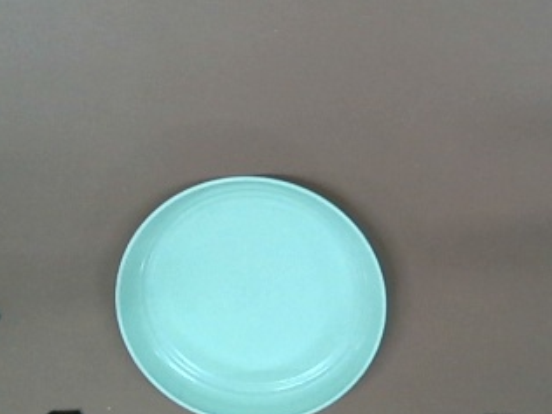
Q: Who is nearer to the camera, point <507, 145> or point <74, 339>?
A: Closer: point <507, 145>
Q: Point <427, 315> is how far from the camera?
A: Maybe 51.5 centimeters.
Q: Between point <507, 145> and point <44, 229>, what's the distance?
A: Roughly 35.0 centimeters.
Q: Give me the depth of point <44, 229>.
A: Roughly 52.7 centimeters from the viewpoint.
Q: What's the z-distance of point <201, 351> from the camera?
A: Estimated at 53.8 centimeters.
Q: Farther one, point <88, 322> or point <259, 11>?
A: It would be point <88, 322>.
